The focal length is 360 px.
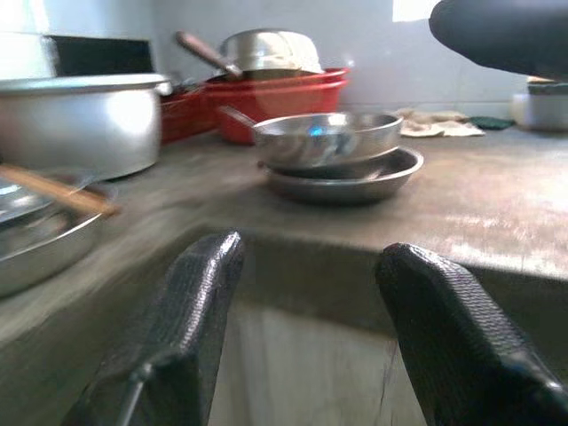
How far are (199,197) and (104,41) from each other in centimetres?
66.5

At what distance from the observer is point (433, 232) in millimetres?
270

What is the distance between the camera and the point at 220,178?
440mm

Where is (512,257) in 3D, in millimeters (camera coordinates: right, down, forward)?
(143, 30, 228)

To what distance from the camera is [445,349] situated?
0.067 meters

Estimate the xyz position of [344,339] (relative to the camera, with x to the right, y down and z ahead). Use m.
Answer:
(0.049, 0.110, 0.306)

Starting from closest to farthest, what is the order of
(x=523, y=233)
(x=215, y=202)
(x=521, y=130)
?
(x=523, y=233) → (x=215, y=202) → (x=521, y=130)

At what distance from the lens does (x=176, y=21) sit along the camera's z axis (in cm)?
89.3

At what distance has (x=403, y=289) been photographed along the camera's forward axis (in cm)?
8.8

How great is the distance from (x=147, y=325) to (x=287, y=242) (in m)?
0.222

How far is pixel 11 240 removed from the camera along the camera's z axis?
0.232m

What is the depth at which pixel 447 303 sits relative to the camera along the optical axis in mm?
68

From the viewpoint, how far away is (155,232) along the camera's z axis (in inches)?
11.91

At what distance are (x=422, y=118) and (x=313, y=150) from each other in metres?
0.475

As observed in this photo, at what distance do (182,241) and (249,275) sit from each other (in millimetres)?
64

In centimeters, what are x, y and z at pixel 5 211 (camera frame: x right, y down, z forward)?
(-22.8, 0.0, 28.8)

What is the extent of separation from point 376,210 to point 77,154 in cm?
34.6

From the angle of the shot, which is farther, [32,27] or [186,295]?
[32,27]

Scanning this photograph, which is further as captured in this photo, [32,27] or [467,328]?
[32,27]

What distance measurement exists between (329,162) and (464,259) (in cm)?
13.3

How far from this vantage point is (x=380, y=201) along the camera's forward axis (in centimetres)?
33.6

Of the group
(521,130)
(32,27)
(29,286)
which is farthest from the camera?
(32,27)

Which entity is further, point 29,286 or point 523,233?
point 523,233
